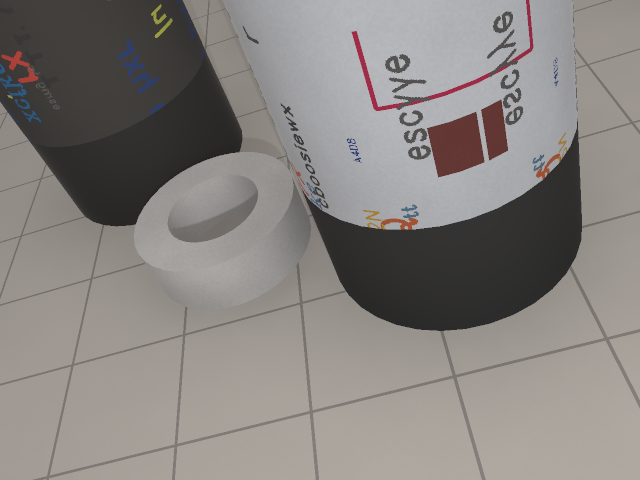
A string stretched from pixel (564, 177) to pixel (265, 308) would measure 96 mm.
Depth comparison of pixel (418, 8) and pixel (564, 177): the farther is pixel (564, 177).
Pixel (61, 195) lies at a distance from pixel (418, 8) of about 217 mm.
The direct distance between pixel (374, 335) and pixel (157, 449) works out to 68 mm.
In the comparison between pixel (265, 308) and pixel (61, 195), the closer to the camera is pixel (265, 308).
